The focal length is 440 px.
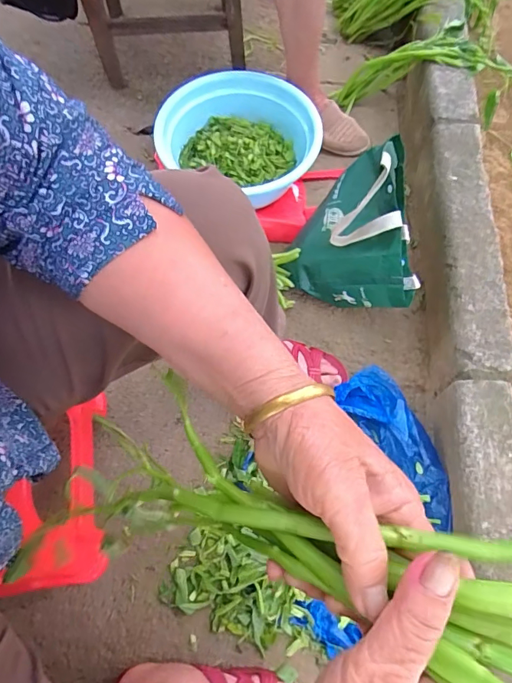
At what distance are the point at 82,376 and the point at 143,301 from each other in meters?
0.152

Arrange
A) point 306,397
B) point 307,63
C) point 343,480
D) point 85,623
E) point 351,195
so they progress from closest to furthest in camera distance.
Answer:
point 343,480 < point 306,397 < point 85,623 < point 351,195 < point 307,63

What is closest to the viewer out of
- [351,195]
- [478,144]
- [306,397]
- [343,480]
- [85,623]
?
[343,480]

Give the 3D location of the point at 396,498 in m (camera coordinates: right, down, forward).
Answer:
(0.073, 0.081, 0.227)

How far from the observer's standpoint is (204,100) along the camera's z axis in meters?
0.905

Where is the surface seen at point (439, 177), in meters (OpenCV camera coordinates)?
(0.336, -0.299, 0.804)

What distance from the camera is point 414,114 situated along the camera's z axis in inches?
36.83

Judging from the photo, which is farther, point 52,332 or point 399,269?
point 399,269

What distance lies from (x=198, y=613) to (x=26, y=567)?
0.321 metres

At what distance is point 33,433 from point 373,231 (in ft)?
1.752

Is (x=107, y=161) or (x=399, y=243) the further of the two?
(x=399, y=243)

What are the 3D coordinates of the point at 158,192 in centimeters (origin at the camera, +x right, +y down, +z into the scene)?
(-6.0, -9.2, 27.2)

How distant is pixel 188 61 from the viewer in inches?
42.59

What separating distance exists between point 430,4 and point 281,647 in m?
1.296

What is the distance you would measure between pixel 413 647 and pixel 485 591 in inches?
1.67

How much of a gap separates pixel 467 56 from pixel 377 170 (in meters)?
0.440

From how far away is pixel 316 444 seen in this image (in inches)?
8.66

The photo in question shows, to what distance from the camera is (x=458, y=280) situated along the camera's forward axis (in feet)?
2.323

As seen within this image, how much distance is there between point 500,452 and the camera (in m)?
0.599

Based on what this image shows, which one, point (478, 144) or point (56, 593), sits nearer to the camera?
point (56, 593)

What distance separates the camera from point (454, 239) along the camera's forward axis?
736mm

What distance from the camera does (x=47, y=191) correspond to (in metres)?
0.255

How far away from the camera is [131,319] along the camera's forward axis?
27.9 centimetres
